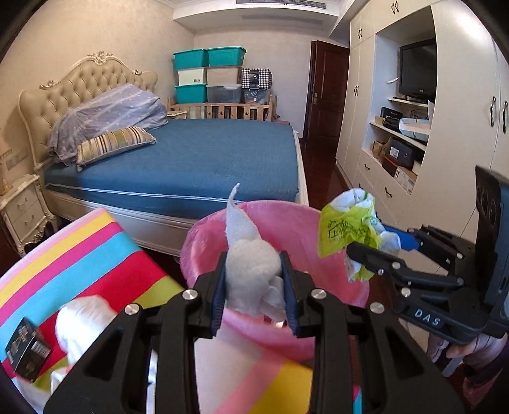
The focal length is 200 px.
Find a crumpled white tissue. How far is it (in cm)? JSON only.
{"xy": [250, 267], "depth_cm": 10.1}
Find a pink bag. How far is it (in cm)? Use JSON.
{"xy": [295, 223], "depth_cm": 34.5}
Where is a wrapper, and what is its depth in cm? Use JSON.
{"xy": [346, 229], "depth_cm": 15.4}
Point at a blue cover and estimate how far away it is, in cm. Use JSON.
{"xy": [207, 160], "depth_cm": 89.4}
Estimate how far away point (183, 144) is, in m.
1.128
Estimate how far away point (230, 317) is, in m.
0.162
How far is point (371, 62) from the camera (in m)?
1.249
